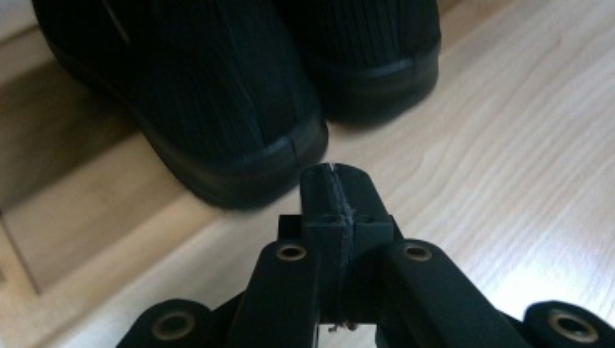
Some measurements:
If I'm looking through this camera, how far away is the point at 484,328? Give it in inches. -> Approx. 2.0 inches.
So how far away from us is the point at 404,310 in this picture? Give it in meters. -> Approx. 0.061 meters.
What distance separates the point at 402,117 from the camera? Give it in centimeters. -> Approx. 23.8 centimeters.
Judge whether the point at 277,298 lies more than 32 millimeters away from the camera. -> Yes.
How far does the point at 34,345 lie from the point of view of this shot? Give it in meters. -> Approx. 0.163 meters.
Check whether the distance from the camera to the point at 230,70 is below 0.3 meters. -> Yes.
